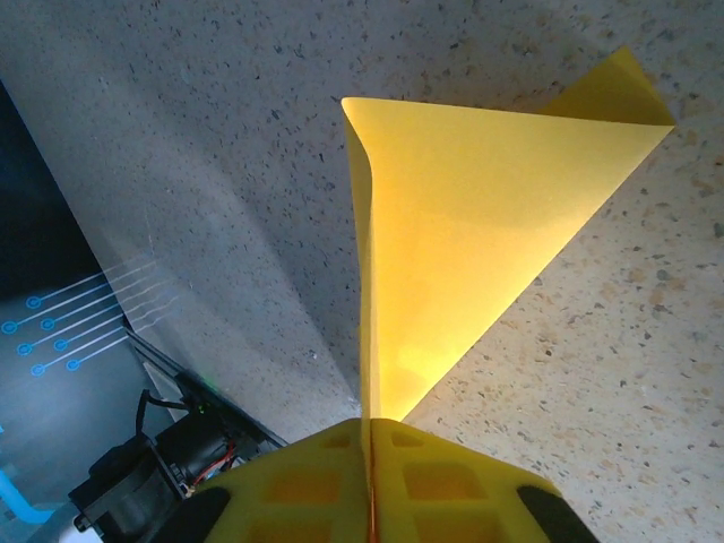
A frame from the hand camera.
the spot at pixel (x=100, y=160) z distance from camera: 39 cm
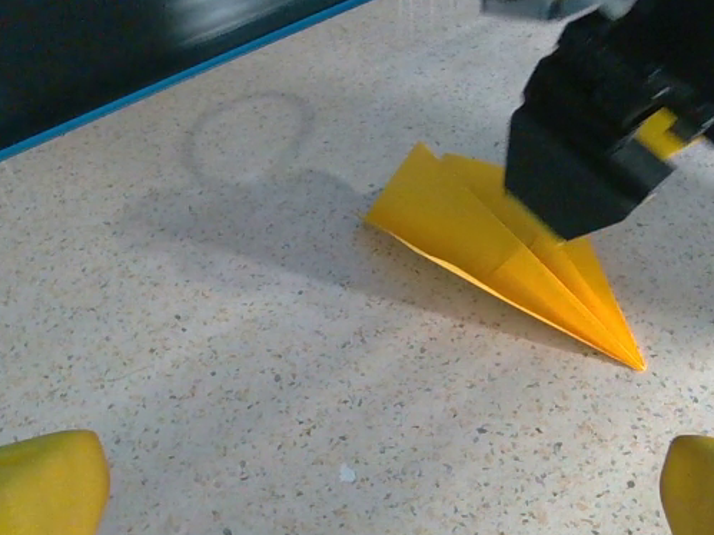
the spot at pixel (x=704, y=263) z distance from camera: 35 cm
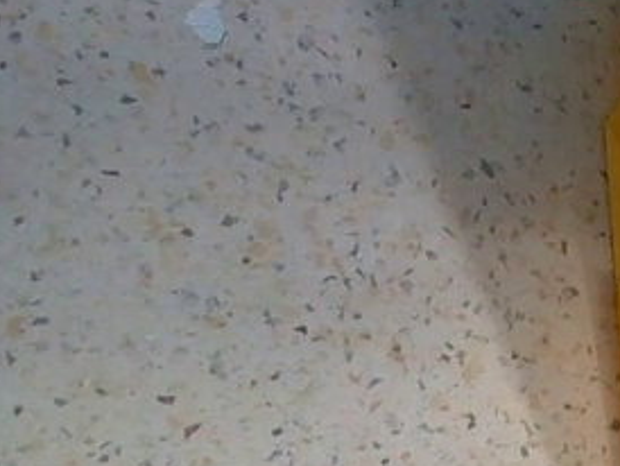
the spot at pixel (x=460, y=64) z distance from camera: 22 cm
